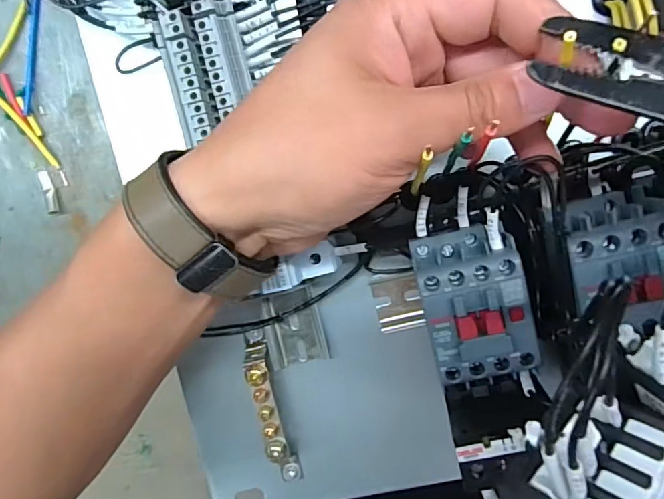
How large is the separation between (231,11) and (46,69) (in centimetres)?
15.2

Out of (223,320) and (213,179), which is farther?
(223,320)

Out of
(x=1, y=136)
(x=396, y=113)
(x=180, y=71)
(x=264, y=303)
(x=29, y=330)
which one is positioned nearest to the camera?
(x=396, y=113)

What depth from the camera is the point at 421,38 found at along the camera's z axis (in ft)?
0.565

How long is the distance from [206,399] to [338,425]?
0.087m

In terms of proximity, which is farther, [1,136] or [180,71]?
[1,136]

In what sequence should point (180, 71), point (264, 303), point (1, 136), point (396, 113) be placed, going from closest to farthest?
point (396, 113), point (180, 71), point (264, 303), point (1, 136)

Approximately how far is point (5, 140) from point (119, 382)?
21.2 cm

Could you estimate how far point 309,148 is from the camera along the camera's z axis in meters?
0.164

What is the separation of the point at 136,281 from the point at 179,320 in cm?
2.5

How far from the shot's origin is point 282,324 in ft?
1.003

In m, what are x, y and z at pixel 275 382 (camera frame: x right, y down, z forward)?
(-0.034, 0.082, 0.310)

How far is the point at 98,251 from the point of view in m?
0.195

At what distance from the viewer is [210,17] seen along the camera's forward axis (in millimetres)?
246

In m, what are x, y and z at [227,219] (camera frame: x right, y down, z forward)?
(-0.036, -0.011, 0.177)

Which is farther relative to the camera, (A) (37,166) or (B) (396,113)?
(A) (37,166)

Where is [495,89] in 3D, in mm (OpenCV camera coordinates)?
(57, -55, 168)

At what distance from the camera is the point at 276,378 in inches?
12.18

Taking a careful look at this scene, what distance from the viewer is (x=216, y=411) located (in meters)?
0.323

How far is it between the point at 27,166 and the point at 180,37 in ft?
0.517

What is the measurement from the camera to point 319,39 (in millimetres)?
169

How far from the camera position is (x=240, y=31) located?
0.846 ft

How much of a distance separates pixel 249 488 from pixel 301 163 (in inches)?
9.60
